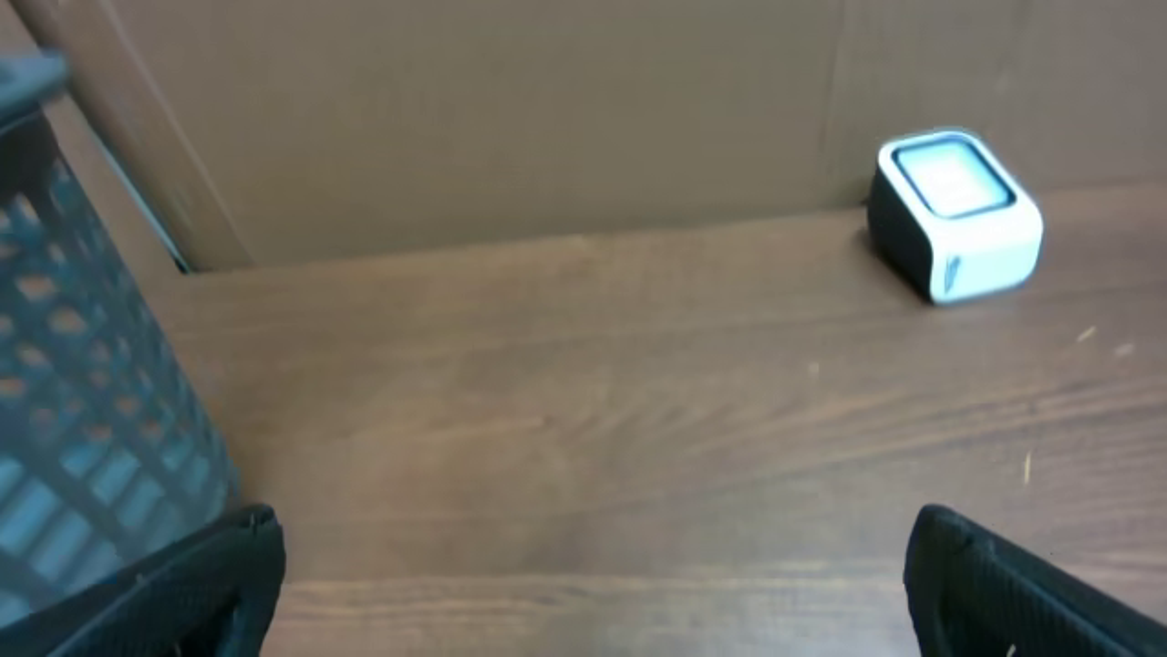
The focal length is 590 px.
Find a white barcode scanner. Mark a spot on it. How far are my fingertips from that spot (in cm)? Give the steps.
Where the fingertips would meet: pixel (580, 540), depth ≈ 9.5 cm
White barcode scanner: pixel (954, 216), depth ≈ 44.6 cm
Ahead = object depth − fingertip depth = 44.6 − 9.5 = 35.1 cm
Right of the fingertips ≈ 28.1 cm
Down from the fingertips ≈ -12.1 cm
Straight-line distance = √(ahead² + right² + down²) = √(35.1² + 28.1² + (-12.1)²) = 46.6 cm
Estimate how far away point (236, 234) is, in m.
0.69
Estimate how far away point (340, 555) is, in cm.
37.4
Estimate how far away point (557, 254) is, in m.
0.60
